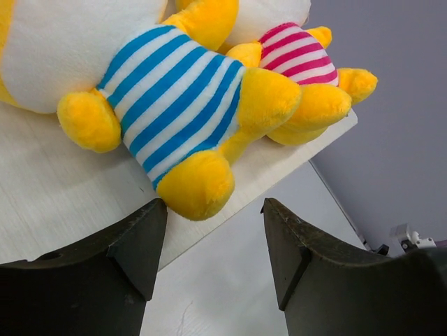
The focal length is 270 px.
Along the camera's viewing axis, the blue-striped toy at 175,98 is 5.1 in out.
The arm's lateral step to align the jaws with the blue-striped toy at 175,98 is 0.7 in to the left.
